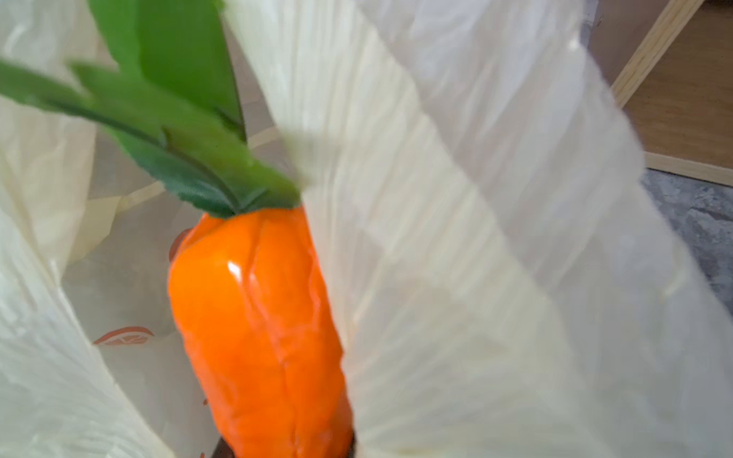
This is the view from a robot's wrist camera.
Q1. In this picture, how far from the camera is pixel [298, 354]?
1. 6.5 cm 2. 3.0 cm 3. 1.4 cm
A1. 1. 6.5 cm

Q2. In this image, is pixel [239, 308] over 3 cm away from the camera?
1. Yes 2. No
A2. 1. Yes

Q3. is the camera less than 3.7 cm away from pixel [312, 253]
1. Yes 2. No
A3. 2. No

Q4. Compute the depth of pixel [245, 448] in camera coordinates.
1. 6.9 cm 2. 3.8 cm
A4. 1. 6.9 cm

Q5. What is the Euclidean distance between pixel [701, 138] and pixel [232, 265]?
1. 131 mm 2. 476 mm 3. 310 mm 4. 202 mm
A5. 3. 310 mm

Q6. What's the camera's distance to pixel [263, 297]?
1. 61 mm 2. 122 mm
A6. 1. 61 mm

